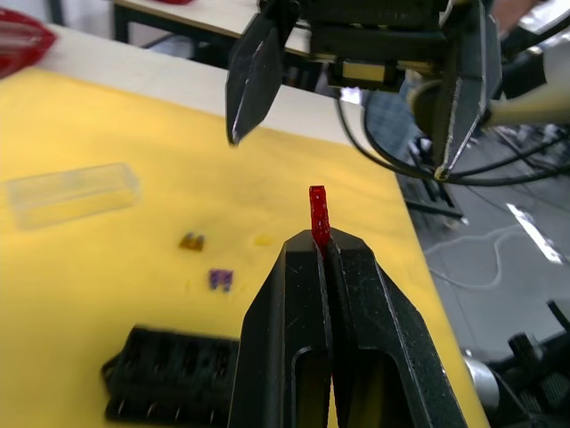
Find the depth of the point at (517,87).
I'd estimate 27 centimeters.
How far does the point at (415,330) lie from the point of view of this shot?
Roughly 6 centimeters from the viewpoint.
In the actual world, the point at (454,54) is how far from the point at (205,273)?
Approximately 23 centimeters.
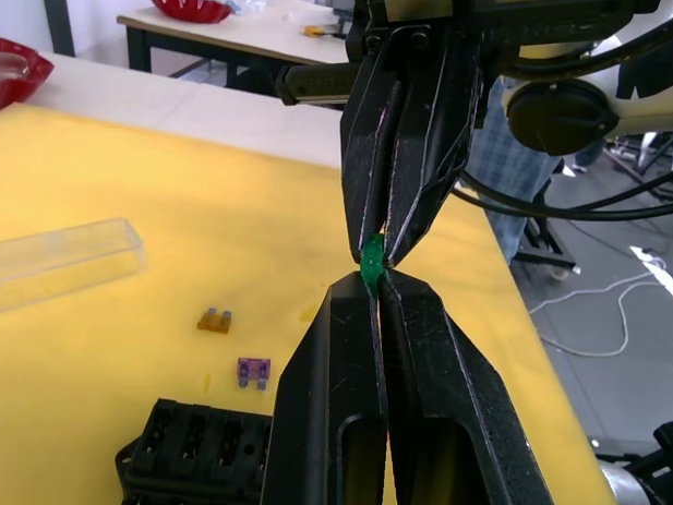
Find the depth of the point at (593,116).
I'd estimate 24 centimeters.
How far does the point at (395,307) lie from the point of view of this shot?
Roughly 8 centimeters from the viewpoint.
In the actual world, the point at (506,334) is how far from the point at (407,469)?
Approximately 28 centimeters.
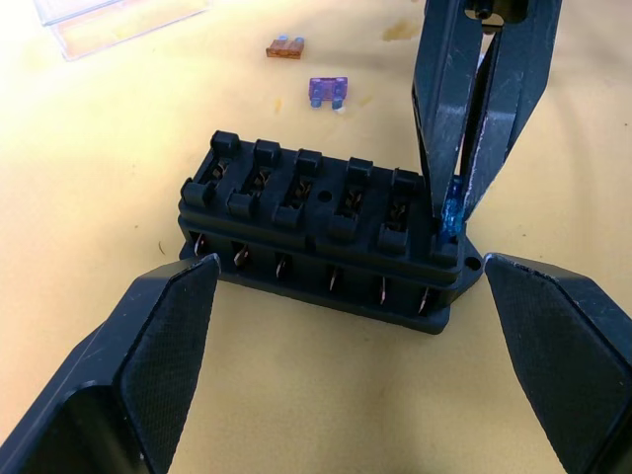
Find the depth of the fuse box located at (322,231).
I'd estimate 12 centimeters.
How far does the purple fuse located at (330,92) lie from the point of view of this shot?
Roughly 20 centimeters from the viewpoint.
In the actual world, the purple fuse located at (330,92) is how far from the fuse box located at (322,231)?
Approximately 10 centimeters.
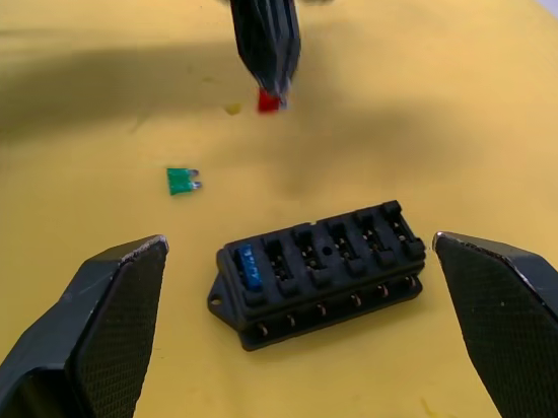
Find the depth of the point at (372,289).
I'd estimate 19 centimeters.
How far does the blue fuse located at (250,270) lie from the point of view of this shot?
Roughly 18 centimeters from the viewpoint.
In the actual world, the point at (125,273) is how far from the blue fuse located at (250,270)?
Approximately 11 centimeters.
